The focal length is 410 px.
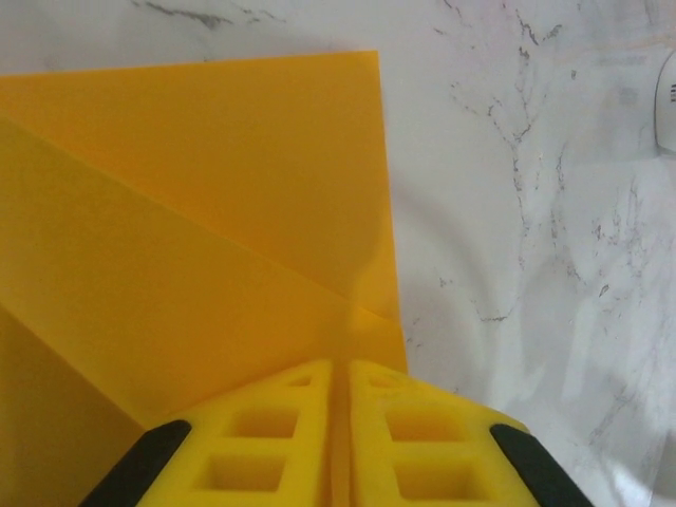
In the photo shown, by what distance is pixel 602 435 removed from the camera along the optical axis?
28.6 centimetres

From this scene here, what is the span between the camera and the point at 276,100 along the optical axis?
0.239 ft

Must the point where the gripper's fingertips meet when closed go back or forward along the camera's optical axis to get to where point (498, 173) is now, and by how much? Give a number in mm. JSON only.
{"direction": "forward", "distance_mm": 33}

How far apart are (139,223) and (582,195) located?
18.1 cm

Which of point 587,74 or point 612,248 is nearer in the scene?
point 587,74

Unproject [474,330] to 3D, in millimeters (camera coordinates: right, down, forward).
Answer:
(46, 26, 137)

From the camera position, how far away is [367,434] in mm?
61

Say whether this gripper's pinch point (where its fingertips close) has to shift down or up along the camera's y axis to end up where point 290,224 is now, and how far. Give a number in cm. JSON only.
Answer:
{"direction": "up", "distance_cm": 3.5}

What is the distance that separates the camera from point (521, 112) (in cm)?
13.1

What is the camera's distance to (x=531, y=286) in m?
0.161

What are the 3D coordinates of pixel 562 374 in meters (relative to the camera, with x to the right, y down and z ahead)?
(0.113, 0.061, 0.205)

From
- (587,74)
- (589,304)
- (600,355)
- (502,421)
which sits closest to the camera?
(502,421)

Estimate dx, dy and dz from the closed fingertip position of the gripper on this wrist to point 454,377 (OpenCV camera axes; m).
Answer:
(0.037, 0.011, 0.038)

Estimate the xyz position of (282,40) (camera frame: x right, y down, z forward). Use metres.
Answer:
(-0.009, -0.037, 0.072)

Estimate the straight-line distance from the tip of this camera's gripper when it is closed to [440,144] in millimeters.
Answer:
64

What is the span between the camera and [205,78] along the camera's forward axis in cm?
6.4

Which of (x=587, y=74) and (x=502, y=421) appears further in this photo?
(x=587, y=74)

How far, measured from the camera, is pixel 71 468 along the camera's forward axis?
0.061 meters

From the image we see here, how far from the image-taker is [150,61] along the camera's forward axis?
0.059 metres

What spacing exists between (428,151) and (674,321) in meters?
0.431

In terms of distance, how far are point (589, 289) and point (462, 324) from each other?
0.119 metres

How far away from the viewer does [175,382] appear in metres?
0.069

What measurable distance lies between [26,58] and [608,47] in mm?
200

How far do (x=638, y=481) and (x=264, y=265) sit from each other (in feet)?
1.765

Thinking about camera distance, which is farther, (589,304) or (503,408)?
(589,304)

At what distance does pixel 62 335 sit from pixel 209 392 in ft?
0.087

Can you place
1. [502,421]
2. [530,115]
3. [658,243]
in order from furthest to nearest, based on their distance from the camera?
[658,243] > [530,115] > [502,421]
